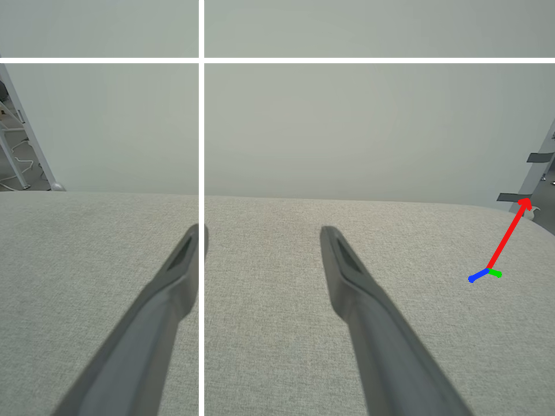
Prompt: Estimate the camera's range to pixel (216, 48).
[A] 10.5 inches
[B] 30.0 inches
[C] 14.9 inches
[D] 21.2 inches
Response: D

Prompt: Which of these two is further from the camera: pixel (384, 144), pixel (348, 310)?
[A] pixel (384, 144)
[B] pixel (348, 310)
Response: A

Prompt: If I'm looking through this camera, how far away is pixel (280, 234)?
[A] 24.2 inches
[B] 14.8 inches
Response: B

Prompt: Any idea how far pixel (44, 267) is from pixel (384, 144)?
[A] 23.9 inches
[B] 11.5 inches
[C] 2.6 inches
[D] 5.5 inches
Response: A

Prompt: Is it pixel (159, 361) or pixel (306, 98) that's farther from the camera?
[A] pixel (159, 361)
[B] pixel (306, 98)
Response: B

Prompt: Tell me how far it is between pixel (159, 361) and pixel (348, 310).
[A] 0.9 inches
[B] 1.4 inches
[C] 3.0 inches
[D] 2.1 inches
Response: D

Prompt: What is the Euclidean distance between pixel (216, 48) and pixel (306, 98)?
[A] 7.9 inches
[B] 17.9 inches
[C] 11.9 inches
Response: A

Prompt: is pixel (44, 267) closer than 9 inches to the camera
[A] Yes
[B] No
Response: B

